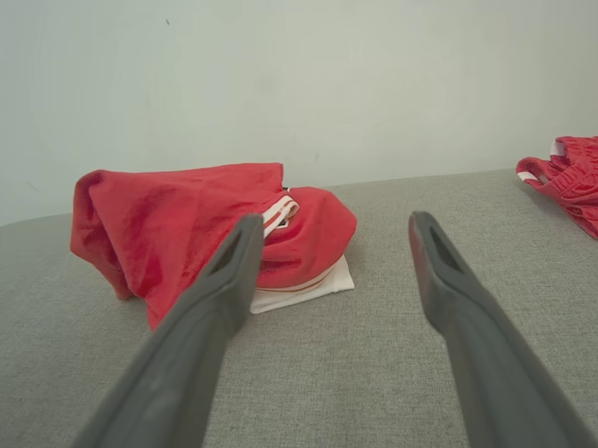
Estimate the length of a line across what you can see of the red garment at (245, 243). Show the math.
Real size ~ 18.6 cm
Edge pixels: (73, 252), (349, 239)
Size in pixels = sqrt((349 - 73)**2 + (252 - 239)**2) = 276 px
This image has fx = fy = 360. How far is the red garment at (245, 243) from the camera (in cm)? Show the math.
Distance from the camera = focal length * real size / size in pixels = 360 * 18.6 / 276 = 24.3 cm
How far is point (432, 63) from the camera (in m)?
0.542
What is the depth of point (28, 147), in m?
0.660
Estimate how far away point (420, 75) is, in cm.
55.1
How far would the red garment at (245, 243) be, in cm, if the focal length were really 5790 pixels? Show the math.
Distance from the camera = focal length * real size / size in pixels = 5790 * 18.6 / 276 = 390.2 cm
